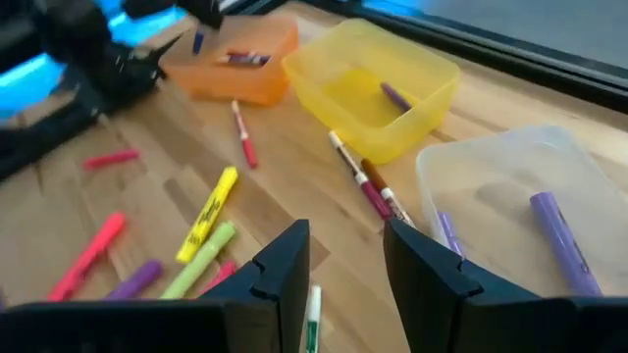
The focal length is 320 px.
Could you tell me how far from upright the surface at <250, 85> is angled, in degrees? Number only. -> 6
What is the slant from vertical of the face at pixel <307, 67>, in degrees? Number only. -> 6
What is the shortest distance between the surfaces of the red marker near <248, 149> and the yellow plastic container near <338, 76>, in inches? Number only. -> 3.0
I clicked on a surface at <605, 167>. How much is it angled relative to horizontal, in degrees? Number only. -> 0
